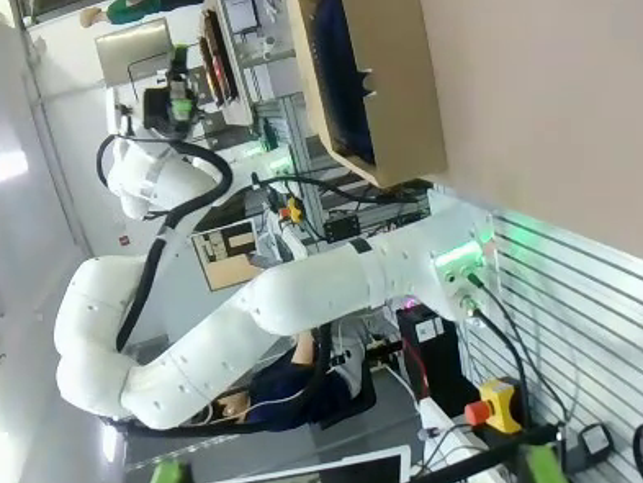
How far off is the point at (13,478) from whoever took this picture?
1: 271 centimetres 2: 61 centimetres 3: 571 centimetres 4: 129 centimetres
1: 271 centimetres
please estimate depth for the point at (368,400)
1: 296 centimetres 2: 188 centimetres
1: 296 centimetres
How far does the point at (251,266) lie from the point of view of this shot?
1: 539 centimetres 2: 376 centimetres 3: 263 centimetres 4: 773 centimetres
2: 376 centimetres
How far back from the lens is the point at (40,331)?
1: 207 centimetres 2: 772 centimetres 3: 399 centimetres 4: 107 centimetres
3: 399 centimetres
For this image, is the camera closer to the point at (38,216) or not, when compared with the point at (625,218)?
1: Yes 2: No
2: No
the depth at the point at (13,48)?
1: 1056 centimetres 2: 527 centimetres
2: 527 centimetres
